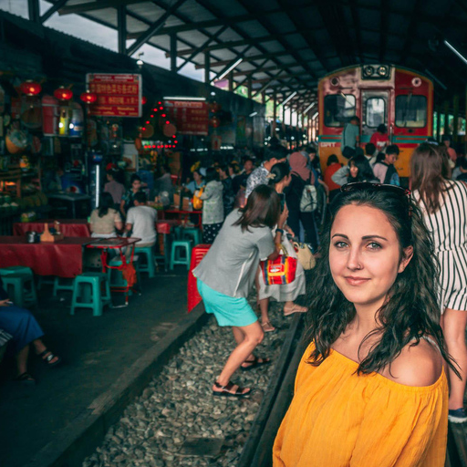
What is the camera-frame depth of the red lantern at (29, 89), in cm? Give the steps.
Edges: (19, 88), (41, 88)
True span across the line of sight ~ 34.8 cm
Span in the image = 41 - 19 = 22 px
Focal length ~ 590 px
Distance from the camera = focal length * true span / span in the image = 590 * 34.8 / 22 = 933.3 cm
